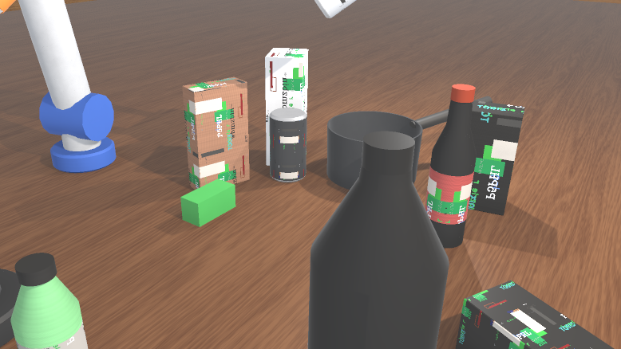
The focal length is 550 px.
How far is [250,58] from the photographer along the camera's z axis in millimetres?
1858

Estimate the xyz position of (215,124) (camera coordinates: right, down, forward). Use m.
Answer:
(-0.157, -0.083, 0.900)

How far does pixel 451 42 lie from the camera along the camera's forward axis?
2.173m

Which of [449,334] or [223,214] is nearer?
[449,334]

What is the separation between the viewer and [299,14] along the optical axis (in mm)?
2757

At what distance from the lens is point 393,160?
0.308m

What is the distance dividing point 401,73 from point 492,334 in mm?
1258

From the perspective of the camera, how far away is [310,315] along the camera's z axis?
36.3 cm

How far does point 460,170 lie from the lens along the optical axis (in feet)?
2.434

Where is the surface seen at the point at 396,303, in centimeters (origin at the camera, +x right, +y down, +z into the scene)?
(4.9, 7.4, 31.4)

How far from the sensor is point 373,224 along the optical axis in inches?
12.42

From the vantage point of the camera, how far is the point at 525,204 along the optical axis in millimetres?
925

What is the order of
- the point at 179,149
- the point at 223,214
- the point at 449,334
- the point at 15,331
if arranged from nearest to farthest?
the point at 15,331, the point at 449,334, the point at 223,214, the point at 179,149

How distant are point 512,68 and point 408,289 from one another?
65.37 inches

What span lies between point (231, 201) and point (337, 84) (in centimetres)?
79.5

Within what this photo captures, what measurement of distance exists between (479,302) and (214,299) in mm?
312
